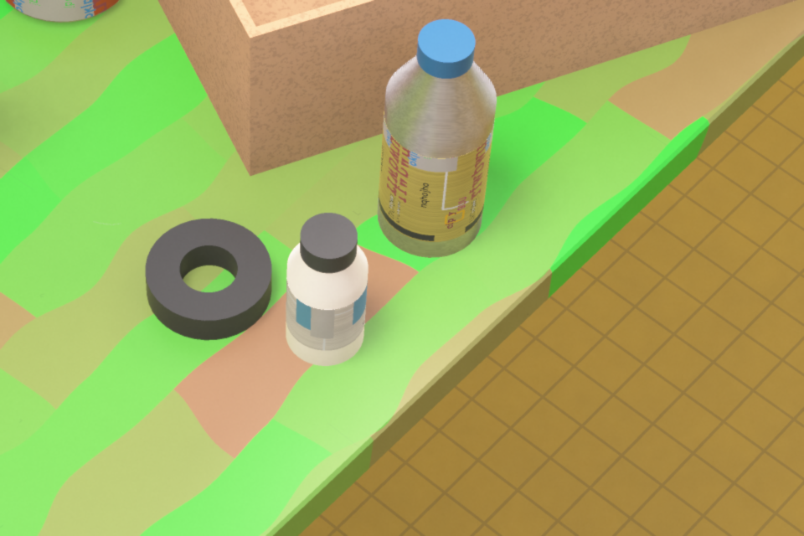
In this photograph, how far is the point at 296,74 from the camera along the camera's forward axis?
135.3 centimetres

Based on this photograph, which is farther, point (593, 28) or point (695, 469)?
point (695, 469)

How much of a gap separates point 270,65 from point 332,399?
0.186 m

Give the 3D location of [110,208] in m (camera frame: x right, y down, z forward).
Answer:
(-0.166, -0.034, 1.390)

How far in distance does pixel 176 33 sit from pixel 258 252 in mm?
183

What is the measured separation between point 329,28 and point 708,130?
0.258 meters

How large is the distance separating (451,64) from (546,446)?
103.5 centimetres

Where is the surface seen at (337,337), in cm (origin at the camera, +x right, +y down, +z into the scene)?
(-3.4, 3.8, 131.4)

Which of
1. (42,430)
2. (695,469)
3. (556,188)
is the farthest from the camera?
(695,469)

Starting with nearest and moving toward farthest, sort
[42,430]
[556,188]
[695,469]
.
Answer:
[42,430]
[556,188]
[695,469]

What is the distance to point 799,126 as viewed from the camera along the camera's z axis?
2.506m

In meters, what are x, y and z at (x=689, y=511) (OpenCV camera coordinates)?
(0.262, 0.222, 2.230)

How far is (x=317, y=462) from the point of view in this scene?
1.297 metres

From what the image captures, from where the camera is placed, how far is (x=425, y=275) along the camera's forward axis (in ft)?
4.504

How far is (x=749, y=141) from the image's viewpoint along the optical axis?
2.491m

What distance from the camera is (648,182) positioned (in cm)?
142.4

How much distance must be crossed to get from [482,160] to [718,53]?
0.735 feet

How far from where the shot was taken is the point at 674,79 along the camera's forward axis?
4.814 ft

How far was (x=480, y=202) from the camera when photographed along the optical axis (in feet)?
4.476

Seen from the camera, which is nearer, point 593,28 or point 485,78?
point 485,78

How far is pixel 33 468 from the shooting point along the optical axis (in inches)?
50.66

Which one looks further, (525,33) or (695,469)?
(695,469)

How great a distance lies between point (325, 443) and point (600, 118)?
11.01 inches
